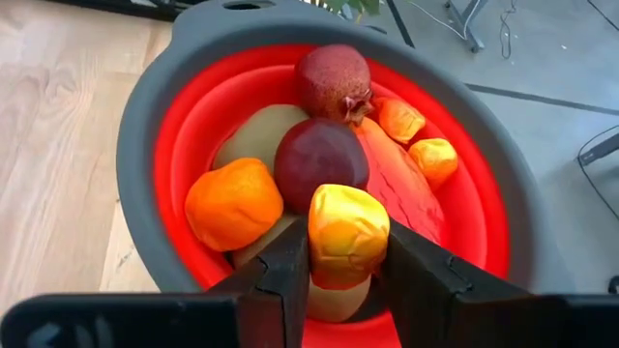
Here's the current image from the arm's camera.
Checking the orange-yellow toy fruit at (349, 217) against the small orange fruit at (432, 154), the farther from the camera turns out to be the small orange fruit.
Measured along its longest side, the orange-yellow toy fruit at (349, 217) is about 0.031 meters.
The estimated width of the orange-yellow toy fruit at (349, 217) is 0.022 meters.
